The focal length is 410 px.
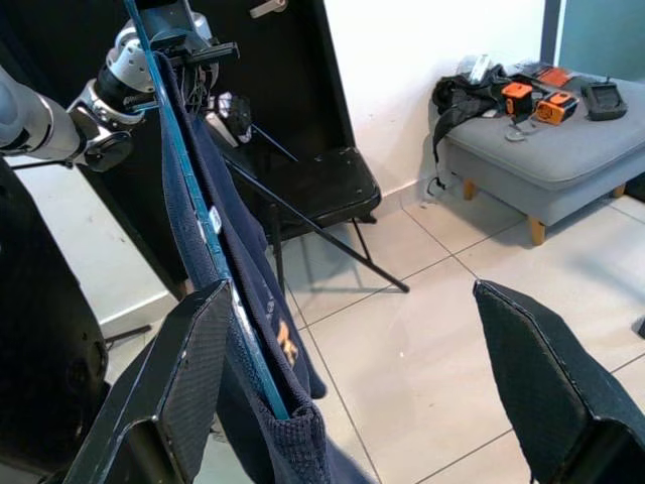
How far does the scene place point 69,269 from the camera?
0.36m

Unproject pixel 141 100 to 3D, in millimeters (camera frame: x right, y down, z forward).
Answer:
(-190, -140, 430)

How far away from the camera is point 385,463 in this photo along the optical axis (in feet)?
2.89

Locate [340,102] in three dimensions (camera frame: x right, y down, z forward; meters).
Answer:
(0.059, -0.388, 1.209)

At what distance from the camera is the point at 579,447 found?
68 mm

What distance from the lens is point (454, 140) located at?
1.23m

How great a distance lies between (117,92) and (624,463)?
484 millimetres

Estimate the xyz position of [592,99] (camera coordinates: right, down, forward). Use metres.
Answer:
(0.755, -0.368, 1.115)

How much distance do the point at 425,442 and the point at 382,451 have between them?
99 mm

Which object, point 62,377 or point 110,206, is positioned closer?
point 62,377

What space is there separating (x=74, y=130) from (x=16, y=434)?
0.29 m

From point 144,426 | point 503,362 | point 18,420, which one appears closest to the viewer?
point 144,426

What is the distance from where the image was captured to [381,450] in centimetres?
90.0

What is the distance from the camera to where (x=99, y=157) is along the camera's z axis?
46.0 cm

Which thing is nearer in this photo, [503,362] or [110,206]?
[503,362]

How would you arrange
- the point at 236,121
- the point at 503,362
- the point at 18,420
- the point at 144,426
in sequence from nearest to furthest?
the point at 144,426 < the point at 503,362 < the point at 18,420 < the point at 236,121

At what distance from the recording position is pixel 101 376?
0.39 metres

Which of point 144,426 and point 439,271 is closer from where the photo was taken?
point 144,426

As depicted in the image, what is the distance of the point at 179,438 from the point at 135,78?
1.403 feet

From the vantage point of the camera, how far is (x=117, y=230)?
3.857 ft

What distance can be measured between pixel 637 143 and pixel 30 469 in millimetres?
1333

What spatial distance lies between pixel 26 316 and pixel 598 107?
1.31m

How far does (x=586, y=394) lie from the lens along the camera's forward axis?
0.07 m
